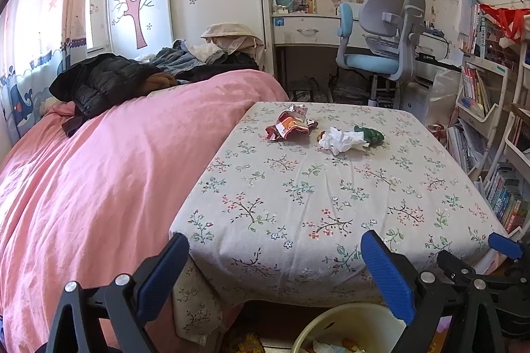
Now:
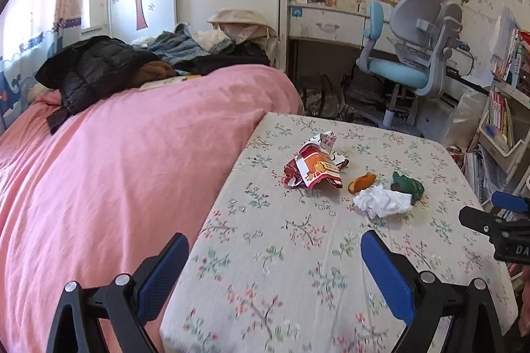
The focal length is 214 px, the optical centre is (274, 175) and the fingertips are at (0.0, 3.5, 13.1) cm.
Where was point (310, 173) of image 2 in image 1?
[285, 129]
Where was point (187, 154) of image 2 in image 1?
[193, 126]
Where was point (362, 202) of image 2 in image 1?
[325, 142]
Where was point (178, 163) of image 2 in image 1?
[187, 131]
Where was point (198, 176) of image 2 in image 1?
[202, 138]
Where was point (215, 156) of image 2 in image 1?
[215, 128]
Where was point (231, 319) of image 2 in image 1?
[225, 212]
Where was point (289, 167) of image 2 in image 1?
[269, 128]
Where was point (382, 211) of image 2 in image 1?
[339, 144]
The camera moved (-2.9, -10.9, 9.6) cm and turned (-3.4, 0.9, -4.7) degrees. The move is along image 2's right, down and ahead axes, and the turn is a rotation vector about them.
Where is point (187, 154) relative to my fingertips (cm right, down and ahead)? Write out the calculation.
In image 1: (193, 126)
Lens distortion: too large to triangulate
Estimated depth ≈ 30.7 cm
Right of the camera ≈ -13.4 cm
Down from the camera ≈ -3.1 cm
Offset = (right, down, depth) - fingertips = (-13.4, -3.1, 30.7) - (0.0, 3.5, 13.1) = (-13.4, -6.6, 17.6) cm
Would the fingertips close on that exact spot? no
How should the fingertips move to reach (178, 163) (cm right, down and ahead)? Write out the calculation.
In image 1: (187, 131)
Lens distortion: too large to triangulate
Estimated depth ≈ 28.9 cm
Right of the camera ≈ -14.1 cm
Down from the camera ≈ -1.8 cm
Offset = (right, down, depth) - fingertips = (-14.1, -1.8, 28.9) - (0.0, 3.5, 13.1) = (-14.1, -5.3, 15.8) cm
Would the fingertips close on that exact spot? no
